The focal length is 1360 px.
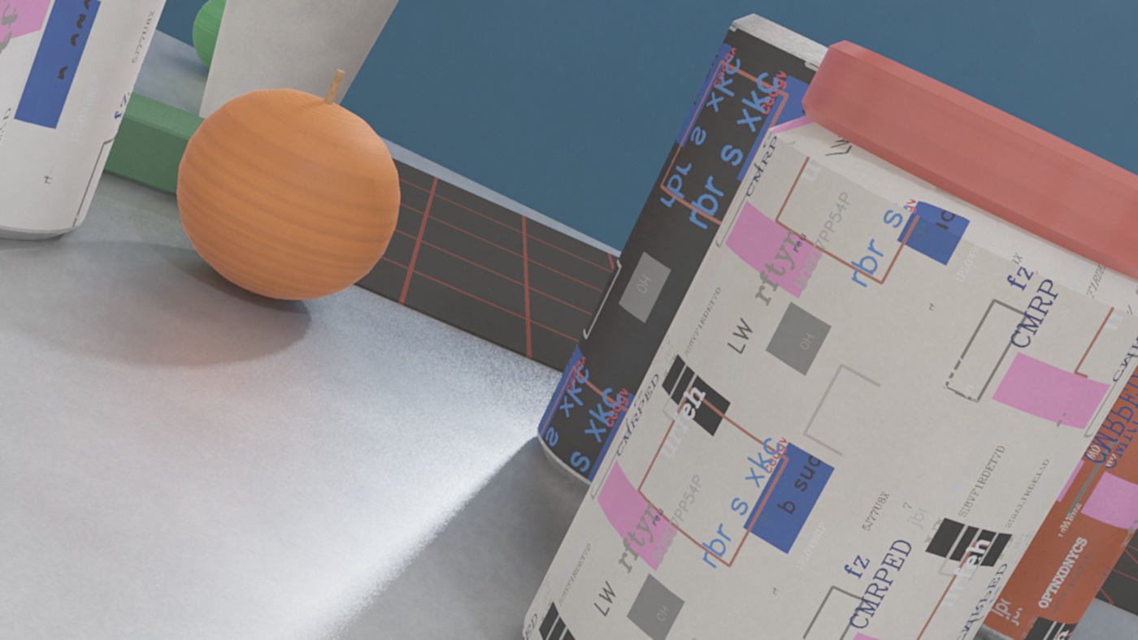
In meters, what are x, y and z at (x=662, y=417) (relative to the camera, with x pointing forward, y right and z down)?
(0.245, 0.017, 0.018)

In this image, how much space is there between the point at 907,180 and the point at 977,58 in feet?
2.783

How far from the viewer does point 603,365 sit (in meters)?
0.366

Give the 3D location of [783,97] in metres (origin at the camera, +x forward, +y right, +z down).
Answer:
(0.340, 0.053, -0.055)

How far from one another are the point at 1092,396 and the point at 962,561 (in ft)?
0.115

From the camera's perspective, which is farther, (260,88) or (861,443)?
(260,88)

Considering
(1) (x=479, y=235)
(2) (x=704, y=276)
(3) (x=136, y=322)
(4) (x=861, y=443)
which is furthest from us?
(1) (x=479, y=235)

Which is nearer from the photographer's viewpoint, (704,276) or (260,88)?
(704,276)

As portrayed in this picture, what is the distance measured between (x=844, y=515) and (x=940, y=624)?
0.030 meters

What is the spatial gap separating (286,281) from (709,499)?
18.9cm

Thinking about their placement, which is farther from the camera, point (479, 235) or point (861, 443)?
point (479, 235)

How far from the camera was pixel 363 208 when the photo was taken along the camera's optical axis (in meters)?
0.384

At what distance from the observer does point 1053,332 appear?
217 millimetres

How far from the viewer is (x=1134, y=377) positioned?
38.1 centimetres

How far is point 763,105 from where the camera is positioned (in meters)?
0.342

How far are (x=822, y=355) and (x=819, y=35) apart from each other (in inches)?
33.10

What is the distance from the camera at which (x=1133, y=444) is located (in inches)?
15.14

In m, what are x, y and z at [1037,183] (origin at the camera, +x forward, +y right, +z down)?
(0.212, 0.073, -0.021)

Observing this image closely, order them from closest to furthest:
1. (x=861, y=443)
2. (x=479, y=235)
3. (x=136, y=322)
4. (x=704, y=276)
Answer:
(x=861, y=443), (x=704, y=276), (x=136, y=322), (x=479, y=235)

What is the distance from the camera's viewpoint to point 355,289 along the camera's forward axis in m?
0.450

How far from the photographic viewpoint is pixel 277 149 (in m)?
0.374

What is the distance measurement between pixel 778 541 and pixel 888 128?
0.071 m

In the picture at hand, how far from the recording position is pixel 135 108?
45.1cm
